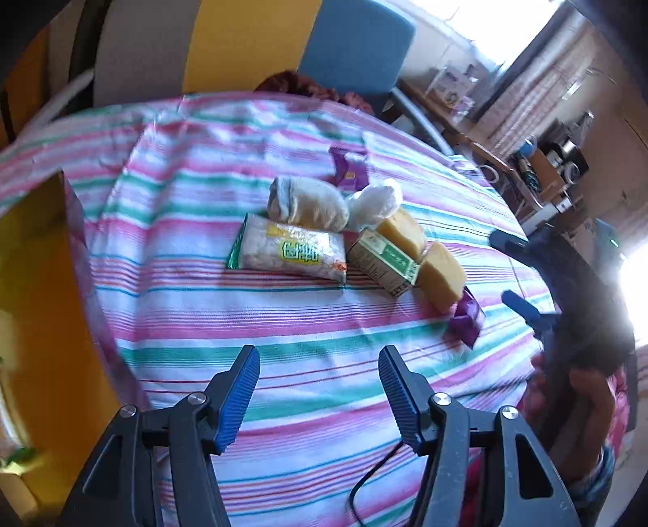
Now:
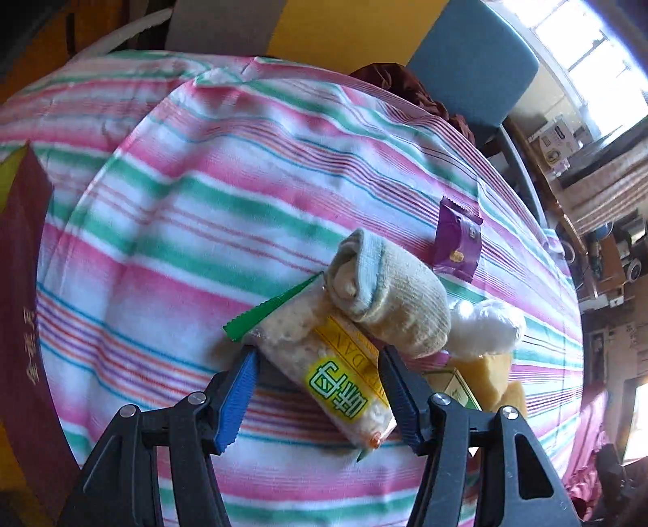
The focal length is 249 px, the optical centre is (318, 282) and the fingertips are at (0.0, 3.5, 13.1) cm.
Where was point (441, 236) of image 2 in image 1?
[338, 170]
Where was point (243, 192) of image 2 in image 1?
[211, 174]
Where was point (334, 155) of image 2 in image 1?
[257, 143]
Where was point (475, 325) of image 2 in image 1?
[364, 198]
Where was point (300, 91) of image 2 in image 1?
[225, 113]
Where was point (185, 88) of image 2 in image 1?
[150, 129]
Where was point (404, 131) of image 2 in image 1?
[300, 118]
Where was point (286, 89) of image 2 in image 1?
[216, 114]
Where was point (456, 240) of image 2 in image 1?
[346, 167]
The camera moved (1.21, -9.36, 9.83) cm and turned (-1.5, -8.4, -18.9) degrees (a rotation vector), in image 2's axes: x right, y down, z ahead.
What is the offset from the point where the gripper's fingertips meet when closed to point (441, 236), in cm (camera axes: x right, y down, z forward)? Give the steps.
Same point in image 1: (338, 170)
Lens distortion: too large to triangulate
Estimated depth ≈ 18.6 cm
Right of the camera ≈ 10.2 cm
Down from the camera ≈ -3.8 cm
Offset = (right, down, depth) - fingertips = (10.2, -3.8, 18.6) - (0.0, 3.5, 13.1) = (10.2, -7.3, 5.5) cm
Between the fingers? no
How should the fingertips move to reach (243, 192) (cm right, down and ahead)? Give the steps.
Same point in image 1: (211, 174)
Lens distortion: too large to triangulate
Estimated depth ≈ 14.7 cm
Right of the camera ≈ -4.8 cm
Down from the camera ≈ -5.8 cm
Offset = (right, down, depth) - fingertips = (-4.8, -5.8, 14.7) - (0.0, 3.5, 13.1) = (-4.8, -9.3, 1.6) cm
Between the fingers? no
